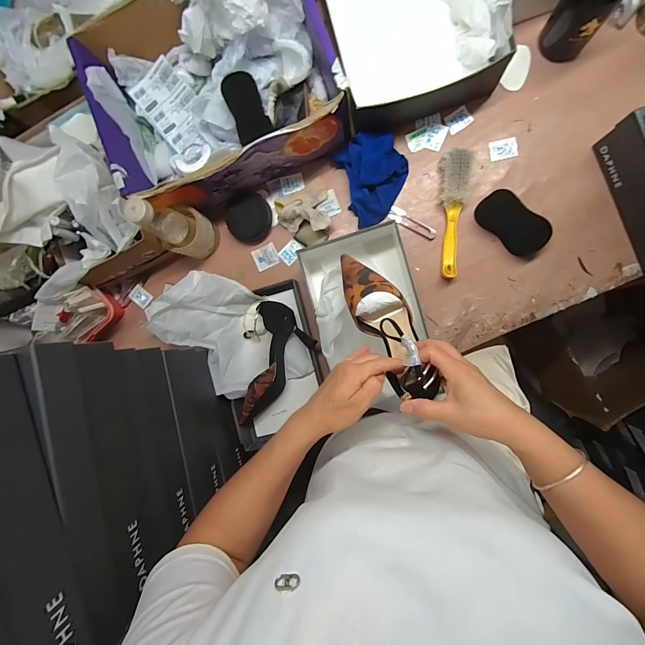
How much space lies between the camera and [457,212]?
1.911ft

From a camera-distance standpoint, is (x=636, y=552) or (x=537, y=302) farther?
(x=537, y=302)

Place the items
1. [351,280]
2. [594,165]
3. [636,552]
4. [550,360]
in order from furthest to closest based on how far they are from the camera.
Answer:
[550,360]
[594,165]
[351,280]
[636,552]

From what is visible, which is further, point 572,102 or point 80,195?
point 572,102

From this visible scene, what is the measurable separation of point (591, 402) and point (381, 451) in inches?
30.85

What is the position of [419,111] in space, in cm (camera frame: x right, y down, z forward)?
(18.0, -39.3, 59.1)

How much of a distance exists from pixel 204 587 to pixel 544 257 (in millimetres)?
672

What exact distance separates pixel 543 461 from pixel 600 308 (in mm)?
1118

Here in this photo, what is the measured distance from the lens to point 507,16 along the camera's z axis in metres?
0.482

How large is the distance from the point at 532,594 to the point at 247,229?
0.631m

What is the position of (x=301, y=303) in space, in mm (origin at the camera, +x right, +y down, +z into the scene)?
(-42, -38, 640)

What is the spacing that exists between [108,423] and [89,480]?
5.8cm

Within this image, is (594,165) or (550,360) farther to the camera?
(550,360)

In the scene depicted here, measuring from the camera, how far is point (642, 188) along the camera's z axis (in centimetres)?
50.2

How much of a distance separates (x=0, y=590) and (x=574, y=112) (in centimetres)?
95.2

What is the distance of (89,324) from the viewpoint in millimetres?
640

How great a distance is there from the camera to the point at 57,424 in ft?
0.972

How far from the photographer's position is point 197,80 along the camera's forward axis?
0.637 metres

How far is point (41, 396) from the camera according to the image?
29.0 cm

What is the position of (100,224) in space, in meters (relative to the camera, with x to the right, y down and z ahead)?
(-0.399, -0.176, 0.572)

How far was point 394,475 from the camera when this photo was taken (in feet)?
1.084

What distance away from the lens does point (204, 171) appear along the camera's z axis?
52.9 centimetres

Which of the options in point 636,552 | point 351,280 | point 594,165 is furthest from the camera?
point 594,165
